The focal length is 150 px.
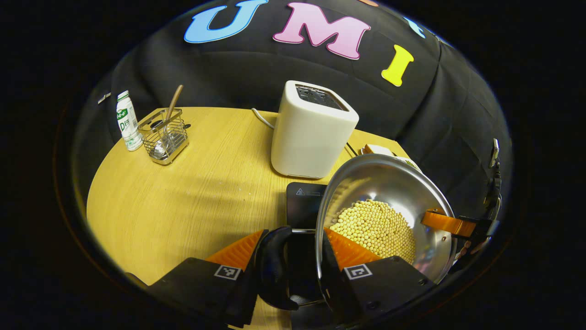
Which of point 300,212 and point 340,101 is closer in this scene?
point 300,212

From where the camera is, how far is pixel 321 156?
25.2cm

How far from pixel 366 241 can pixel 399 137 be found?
3.107ft

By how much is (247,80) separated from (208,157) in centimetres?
42.0

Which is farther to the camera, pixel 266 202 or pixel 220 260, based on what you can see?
pixel 266 202

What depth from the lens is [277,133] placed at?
9.66 inches

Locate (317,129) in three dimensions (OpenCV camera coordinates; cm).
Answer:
(3.0, -6.4, 20.8)

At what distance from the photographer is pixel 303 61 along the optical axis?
0.434m

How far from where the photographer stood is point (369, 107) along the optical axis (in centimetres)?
62.4

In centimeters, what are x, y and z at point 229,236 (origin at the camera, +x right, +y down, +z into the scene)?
(-9.9, 11.4, 18.2)

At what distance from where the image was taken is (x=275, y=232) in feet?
0.393

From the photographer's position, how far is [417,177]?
0.197 metres

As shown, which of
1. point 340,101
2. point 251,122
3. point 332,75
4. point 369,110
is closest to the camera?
point 340,101

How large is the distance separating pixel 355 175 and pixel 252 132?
12.13 inches

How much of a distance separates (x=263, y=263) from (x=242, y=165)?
24.0 centimetres

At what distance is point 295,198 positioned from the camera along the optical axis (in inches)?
8.53

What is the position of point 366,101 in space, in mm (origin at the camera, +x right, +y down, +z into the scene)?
(345, -368, 594)

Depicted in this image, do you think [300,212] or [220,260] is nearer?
[220,260]

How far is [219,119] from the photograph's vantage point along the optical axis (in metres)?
0.401

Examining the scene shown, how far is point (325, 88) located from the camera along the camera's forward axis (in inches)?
12.92

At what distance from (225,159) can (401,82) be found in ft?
2.878

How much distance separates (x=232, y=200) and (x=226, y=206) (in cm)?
1.6

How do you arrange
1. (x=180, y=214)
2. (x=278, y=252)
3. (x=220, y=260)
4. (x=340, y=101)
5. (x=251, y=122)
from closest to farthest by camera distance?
1. (x=220, y=260)
2. (x=278, y=252)
3. (x=180, y=214)
4. (x=340, y=101)
5. (x=251, y=122)
